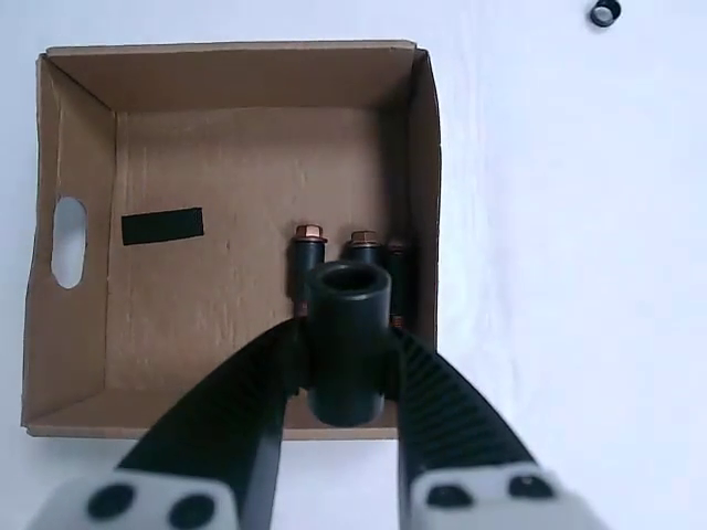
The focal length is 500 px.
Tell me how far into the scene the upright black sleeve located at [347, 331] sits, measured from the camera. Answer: 119 mm
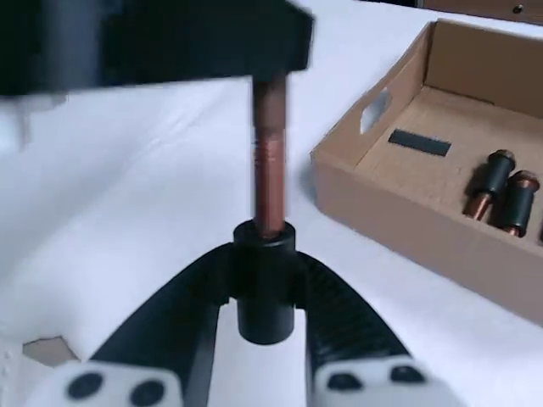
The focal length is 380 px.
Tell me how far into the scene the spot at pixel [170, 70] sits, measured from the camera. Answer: 89 mm
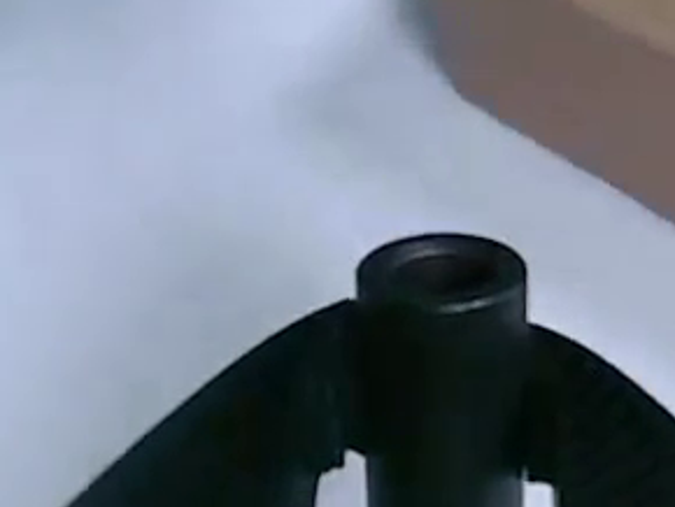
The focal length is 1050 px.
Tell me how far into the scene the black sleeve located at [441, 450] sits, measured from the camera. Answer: 129 mm
